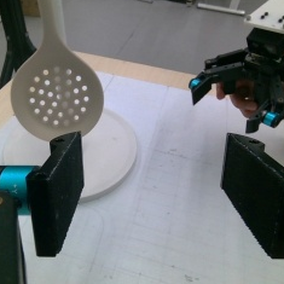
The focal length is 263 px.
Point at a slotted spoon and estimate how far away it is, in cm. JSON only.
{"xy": [56, 99], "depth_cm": 32.2}
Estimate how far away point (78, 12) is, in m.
2.389
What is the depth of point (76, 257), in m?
0.308
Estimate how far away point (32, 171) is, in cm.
7.8
